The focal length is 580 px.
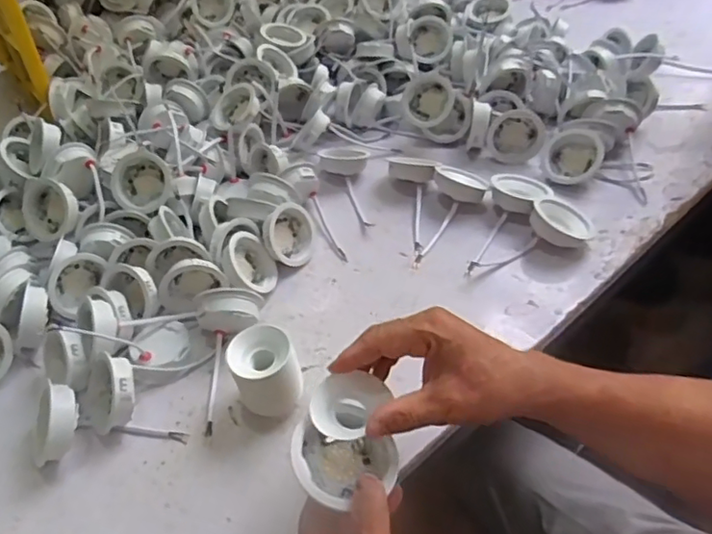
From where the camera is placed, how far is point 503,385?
390 mm

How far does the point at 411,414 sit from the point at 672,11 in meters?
1.11

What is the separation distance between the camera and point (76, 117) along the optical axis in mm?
751

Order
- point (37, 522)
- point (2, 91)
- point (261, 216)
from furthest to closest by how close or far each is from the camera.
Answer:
point (2, 91) > point (261, 216) > point (37, 522)

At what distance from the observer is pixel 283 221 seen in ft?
2.21

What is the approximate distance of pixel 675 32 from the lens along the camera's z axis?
1.09m

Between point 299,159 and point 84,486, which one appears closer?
point 84,486

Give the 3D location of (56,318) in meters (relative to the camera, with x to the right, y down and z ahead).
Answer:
(-0.325, 0.057, 0.599)

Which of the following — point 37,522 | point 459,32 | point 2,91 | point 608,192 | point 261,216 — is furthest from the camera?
point 2,91

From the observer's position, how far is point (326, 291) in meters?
0.65

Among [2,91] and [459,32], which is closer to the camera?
[459,32]

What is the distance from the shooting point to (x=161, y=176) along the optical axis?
0.66 meters

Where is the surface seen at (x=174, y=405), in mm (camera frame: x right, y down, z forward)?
(-173, 131, 542)

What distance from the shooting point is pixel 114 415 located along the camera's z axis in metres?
0.49

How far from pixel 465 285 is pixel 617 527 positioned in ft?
0.84

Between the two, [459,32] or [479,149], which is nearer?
[479,149]

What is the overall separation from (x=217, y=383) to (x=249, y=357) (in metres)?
0.06

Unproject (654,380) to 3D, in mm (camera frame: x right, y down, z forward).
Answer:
(199, 75, 422)

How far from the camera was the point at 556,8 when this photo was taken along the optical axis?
3.914 ft

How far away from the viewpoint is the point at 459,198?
719mm

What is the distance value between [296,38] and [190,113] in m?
0.24

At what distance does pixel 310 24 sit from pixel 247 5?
14.3 cm

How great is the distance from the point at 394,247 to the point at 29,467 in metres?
0.44
